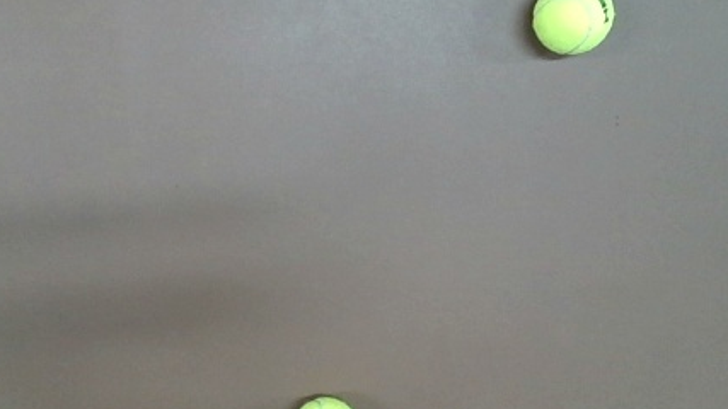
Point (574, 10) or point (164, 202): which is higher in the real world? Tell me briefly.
The one that's higher is point (574, 10).
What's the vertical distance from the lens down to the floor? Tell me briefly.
The camera is 63.8 centimeters above the floor.
